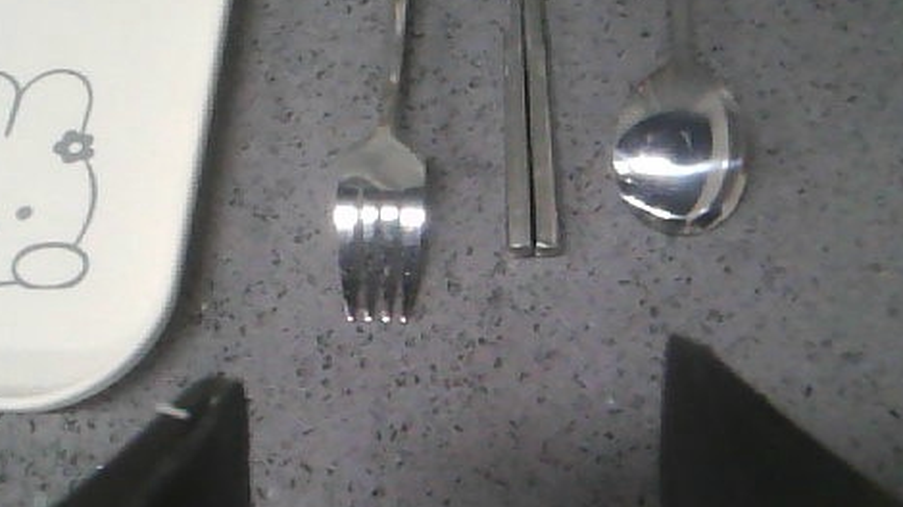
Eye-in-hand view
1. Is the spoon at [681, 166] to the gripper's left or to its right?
Right.
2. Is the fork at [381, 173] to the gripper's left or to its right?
Left.
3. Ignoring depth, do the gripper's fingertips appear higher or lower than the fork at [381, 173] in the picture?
Lower.
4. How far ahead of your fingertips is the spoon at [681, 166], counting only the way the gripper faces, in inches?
6.0 inches.
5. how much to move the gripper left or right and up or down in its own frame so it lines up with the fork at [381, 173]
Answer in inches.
0.8 inches to the left, 0.8 inches down.
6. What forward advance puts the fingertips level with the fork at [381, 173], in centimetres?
15.3 centimetres.
